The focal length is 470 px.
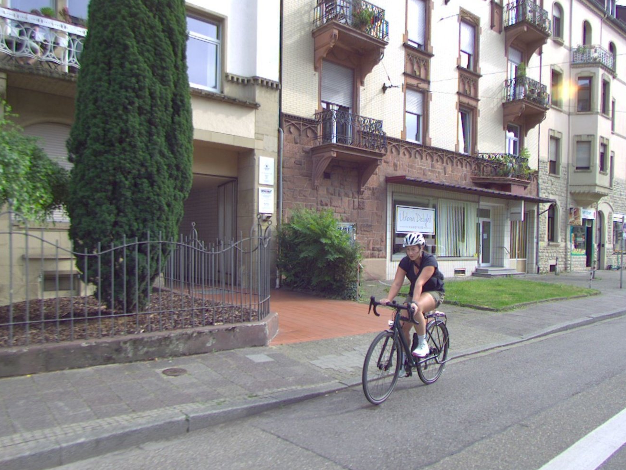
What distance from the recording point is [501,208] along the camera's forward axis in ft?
74.8

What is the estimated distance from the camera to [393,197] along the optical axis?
61.2ft

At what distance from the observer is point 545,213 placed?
82.0 feet

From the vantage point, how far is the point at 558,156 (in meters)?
26.4

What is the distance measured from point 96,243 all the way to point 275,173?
8685 mm

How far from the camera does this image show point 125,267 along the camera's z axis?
596cm

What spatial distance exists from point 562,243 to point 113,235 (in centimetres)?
2582

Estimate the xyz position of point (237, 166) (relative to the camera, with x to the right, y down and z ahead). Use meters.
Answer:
(-2.25, -1.96, 14.04)

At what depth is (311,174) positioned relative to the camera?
15.0 metres

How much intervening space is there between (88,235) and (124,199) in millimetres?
620

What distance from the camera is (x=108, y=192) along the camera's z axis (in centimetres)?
584

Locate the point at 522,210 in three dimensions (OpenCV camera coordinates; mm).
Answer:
(9598, -1087, 22246)

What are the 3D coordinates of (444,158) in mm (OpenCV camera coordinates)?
(5281, -2947, 19401)

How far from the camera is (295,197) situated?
575 inches

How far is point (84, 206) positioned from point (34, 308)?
92.3 inches

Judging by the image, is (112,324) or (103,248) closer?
(112,324)

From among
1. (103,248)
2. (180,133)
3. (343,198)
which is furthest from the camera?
(343,198)

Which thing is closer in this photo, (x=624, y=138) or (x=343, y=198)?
(x=343, y=198)

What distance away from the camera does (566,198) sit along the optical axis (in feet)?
87.1

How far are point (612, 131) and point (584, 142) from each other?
5.60 meters

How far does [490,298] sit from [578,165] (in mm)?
18801

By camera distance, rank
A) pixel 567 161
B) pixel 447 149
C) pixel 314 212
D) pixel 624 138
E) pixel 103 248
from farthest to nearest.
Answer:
1. pixel 624 138
2. pixel 567 161
3. pixel 447 149
4. pixel 314 212
5. pixel 103 248

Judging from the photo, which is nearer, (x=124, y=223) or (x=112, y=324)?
(x=112, y=324)
